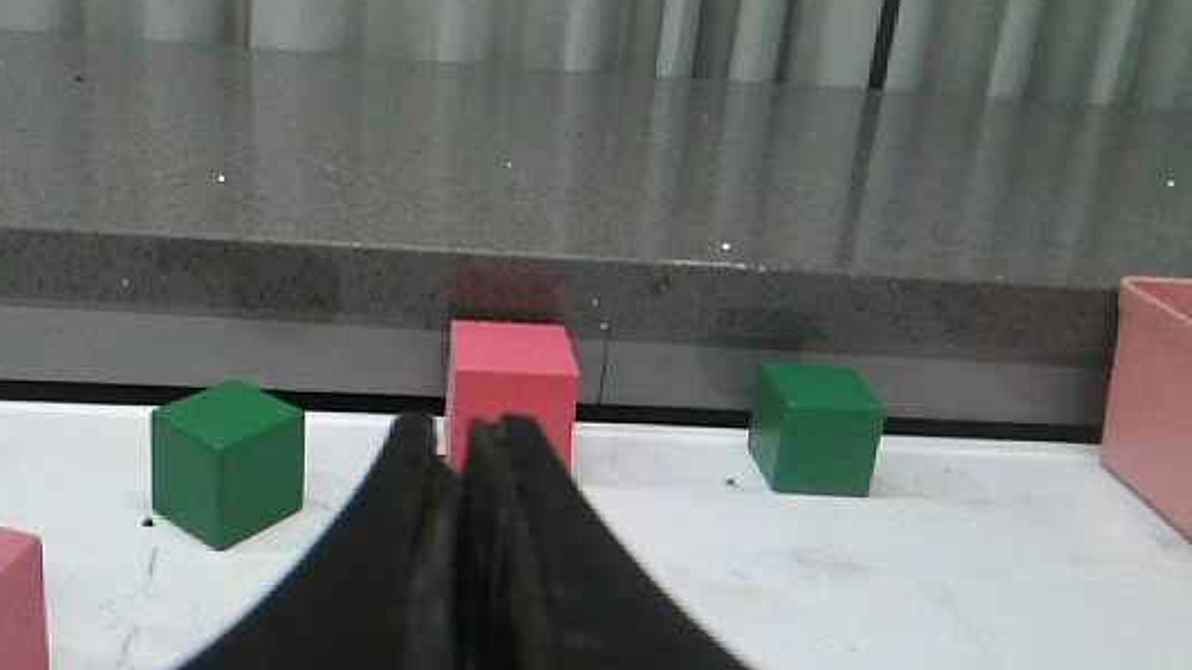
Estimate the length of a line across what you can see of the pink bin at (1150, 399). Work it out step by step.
Real size: about 11.5 cm
Opposite edges: (1147, 278), (1147, 500)
Apparent size = 500 - 278 = 222 px
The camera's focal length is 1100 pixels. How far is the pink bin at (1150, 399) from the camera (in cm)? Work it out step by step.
Distance from the camera = focal length * real size / apparent size = 1100 * 11.5 / 222 = 57.0 cm
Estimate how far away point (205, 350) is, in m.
0.584
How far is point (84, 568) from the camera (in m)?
0.445
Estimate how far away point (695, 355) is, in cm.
59.3
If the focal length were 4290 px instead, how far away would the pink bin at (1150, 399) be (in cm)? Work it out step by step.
Distance from the camera = focal length * real size / apparent size = 4290 * 11.5 / 222 = 222.2 cm
